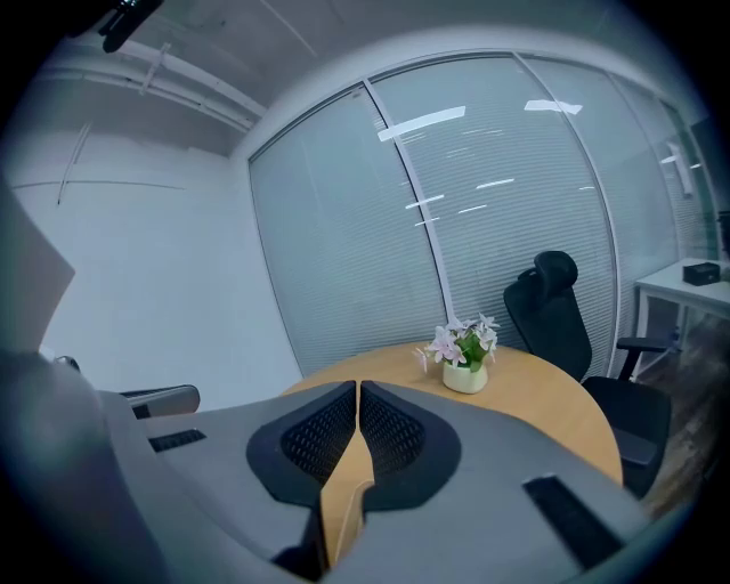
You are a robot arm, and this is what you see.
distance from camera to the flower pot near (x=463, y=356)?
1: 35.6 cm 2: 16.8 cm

1

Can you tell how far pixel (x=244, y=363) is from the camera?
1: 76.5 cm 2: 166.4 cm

1

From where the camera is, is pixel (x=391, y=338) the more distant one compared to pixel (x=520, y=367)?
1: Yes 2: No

1

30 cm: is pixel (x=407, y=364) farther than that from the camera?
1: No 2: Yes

2

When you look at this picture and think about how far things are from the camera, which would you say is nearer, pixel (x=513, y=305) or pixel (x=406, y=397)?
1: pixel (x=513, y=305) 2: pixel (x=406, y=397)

2

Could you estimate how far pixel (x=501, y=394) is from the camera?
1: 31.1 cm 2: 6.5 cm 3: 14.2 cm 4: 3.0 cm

1

